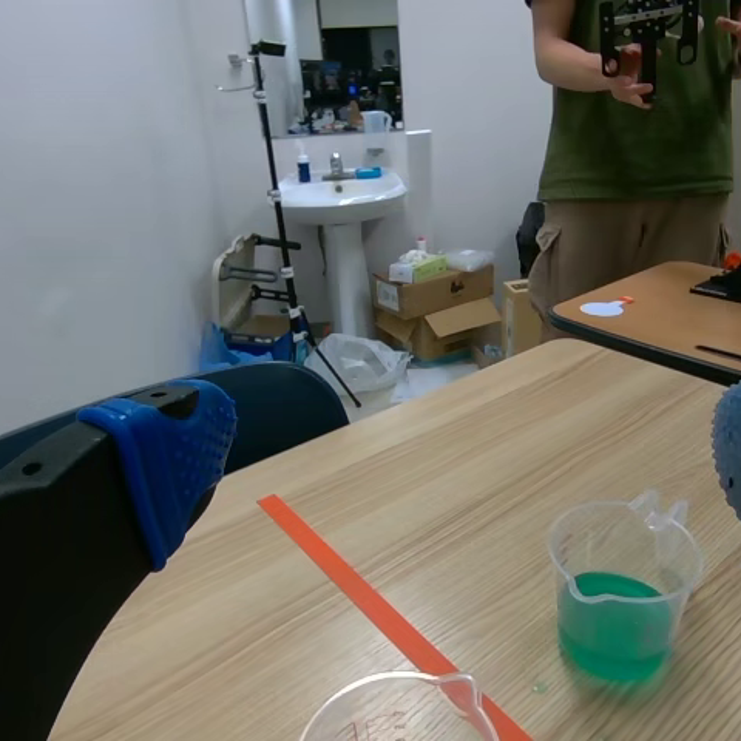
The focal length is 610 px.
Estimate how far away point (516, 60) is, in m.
2.59
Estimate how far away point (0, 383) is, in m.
1.03
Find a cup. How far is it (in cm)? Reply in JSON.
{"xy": [625, 556], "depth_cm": 43.4}
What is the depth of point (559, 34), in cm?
120.1
